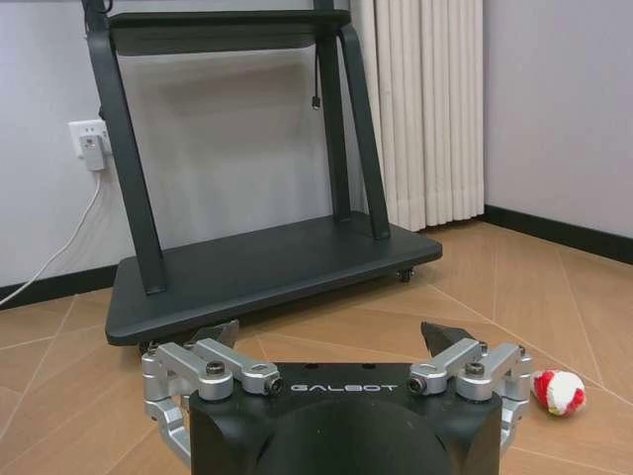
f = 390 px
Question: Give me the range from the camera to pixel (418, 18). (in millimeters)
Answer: The camera is 1009 mm from pixel (418, 18).

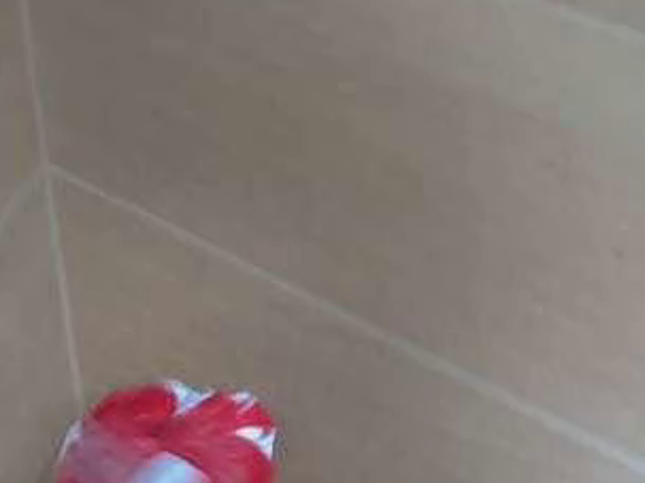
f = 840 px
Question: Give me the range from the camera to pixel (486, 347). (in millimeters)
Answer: The camera is 262 mm from pixel (486, 347).

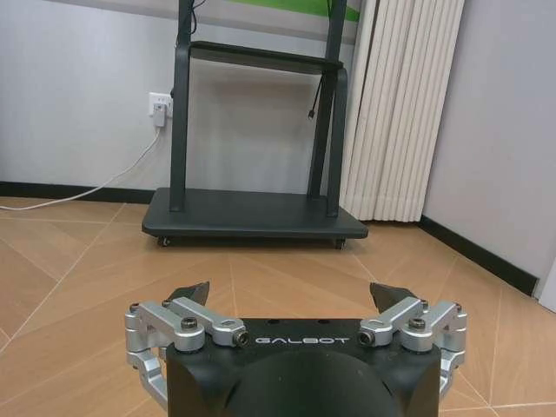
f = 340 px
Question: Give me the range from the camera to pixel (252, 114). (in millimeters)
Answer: The camera is 1339 mm from pixel (252, 114).

